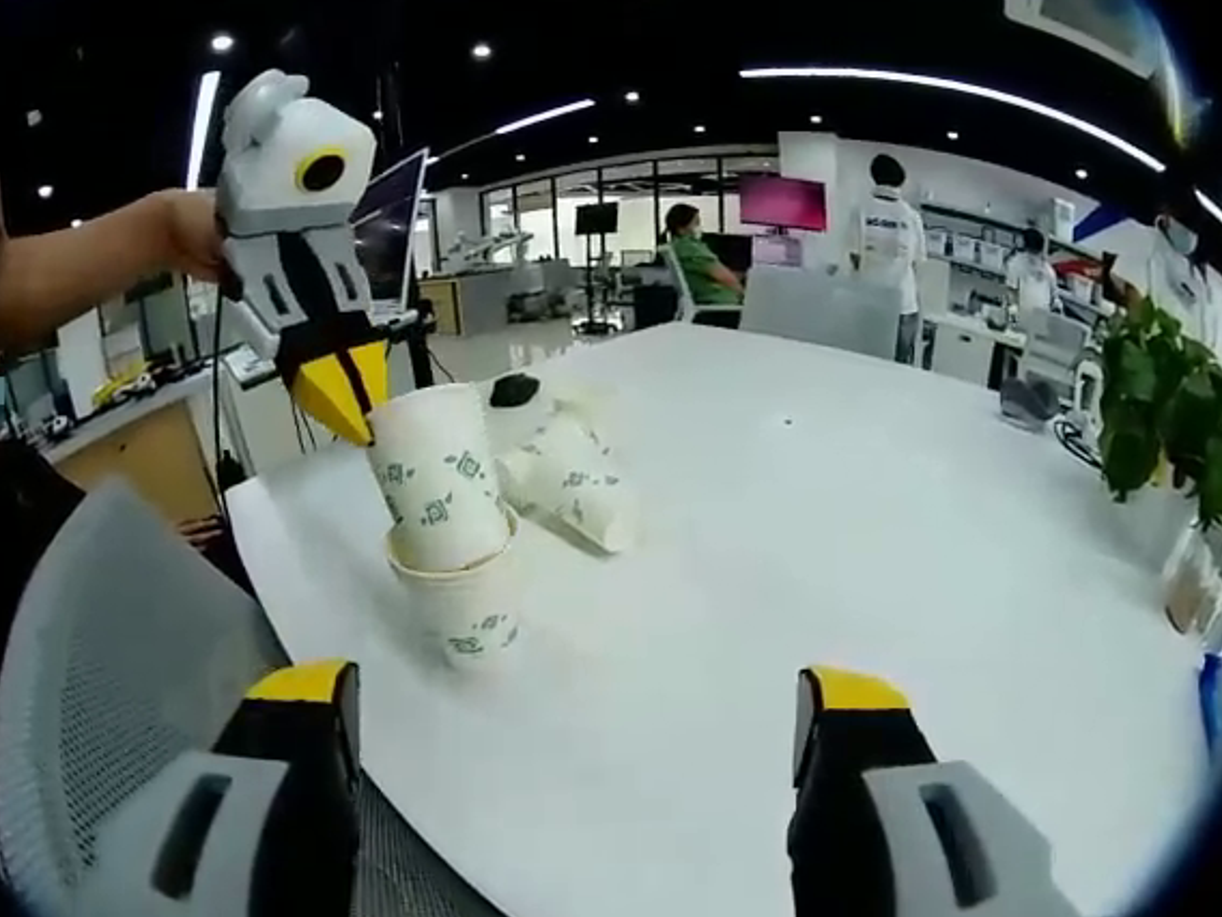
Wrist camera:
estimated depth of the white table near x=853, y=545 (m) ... 0.33
